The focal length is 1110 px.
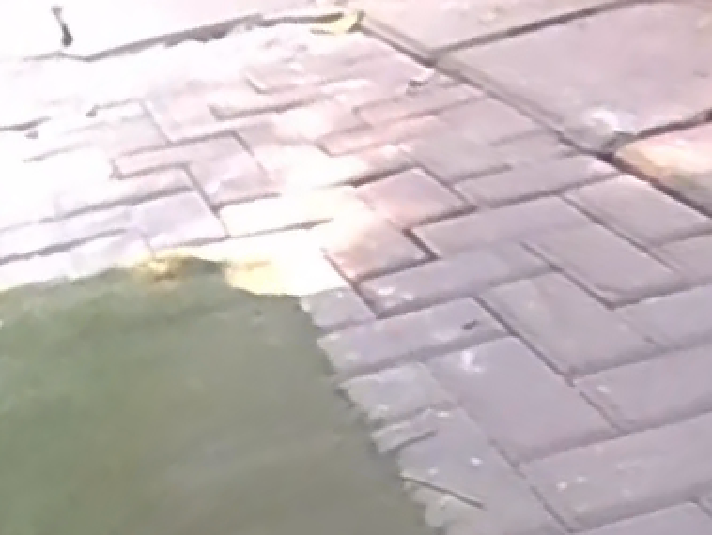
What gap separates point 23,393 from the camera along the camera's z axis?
3.916 ft

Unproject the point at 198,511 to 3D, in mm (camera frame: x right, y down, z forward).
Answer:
(-136, 211, 949)

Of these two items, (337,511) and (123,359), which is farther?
(123,359)

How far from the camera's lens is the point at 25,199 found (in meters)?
1.862

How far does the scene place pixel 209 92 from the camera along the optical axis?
2.346 m

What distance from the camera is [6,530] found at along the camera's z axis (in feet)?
3.090

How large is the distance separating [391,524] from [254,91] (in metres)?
1.588

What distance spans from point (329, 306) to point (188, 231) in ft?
1.157

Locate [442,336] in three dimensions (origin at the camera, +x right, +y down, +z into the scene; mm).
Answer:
(91, 75, 1208)

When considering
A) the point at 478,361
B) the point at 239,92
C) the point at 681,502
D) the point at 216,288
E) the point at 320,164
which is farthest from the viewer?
the point at 239,92

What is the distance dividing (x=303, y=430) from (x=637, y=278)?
0.467 metres

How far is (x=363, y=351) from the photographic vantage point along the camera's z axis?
121.7 centimetres

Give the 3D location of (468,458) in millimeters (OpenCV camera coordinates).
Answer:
(100, 172, 1007)

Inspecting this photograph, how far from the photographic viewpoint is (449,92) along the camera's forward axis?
2118mm

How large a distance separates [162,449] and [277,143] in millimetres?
983

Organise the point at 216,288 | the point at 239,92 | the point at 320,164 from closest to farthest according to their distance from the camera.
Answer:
the point at 216,288, the point at 320,164, the point at 239,92

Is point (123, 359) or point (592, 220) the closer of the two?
point (123, 359)

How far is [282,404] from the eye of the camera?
1.131 meters

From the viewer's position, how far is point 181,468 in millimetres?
1009

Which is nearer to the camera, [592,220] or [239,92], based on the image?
[592,220]

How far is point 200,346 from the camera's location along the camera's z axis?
1264 mm

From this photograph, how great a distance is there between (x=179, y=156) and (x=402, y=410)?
3.255ft

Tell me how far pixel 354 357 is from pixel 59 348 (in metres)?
0.350
